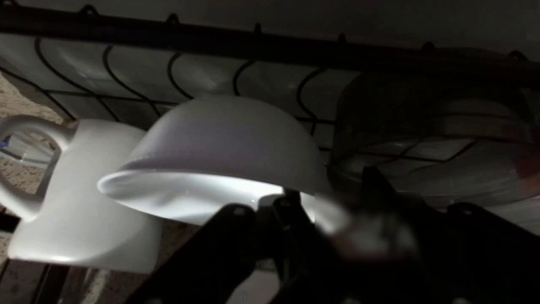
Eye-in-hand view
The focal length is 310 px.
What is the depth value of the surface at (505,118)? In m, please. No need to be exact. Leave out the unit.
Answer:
0.14
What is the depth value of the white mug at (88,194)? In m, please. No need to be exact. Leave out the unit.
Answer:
0.21
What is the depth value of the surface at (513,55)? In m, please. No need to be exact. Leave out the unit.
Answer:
0.15
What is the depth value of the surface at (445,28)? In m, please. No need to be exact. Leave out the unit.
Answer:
0.14
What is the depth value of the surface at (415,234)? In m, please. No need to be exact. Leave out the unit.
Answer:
0.10
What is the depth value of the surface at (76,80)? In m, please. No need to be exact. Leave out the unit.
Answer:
0.19
